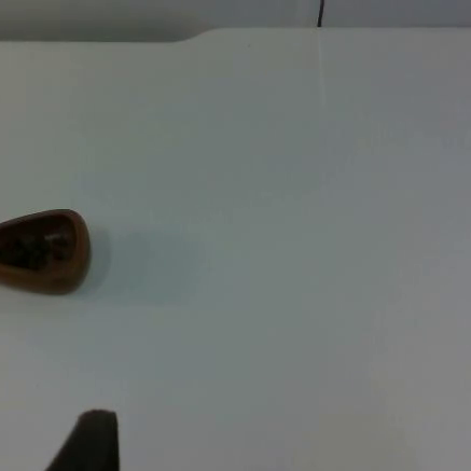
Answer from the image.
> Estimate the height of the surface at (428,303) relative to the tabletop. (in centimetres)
0.0 centimetres.
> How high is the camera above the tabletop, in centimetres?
38.2 centimetres.
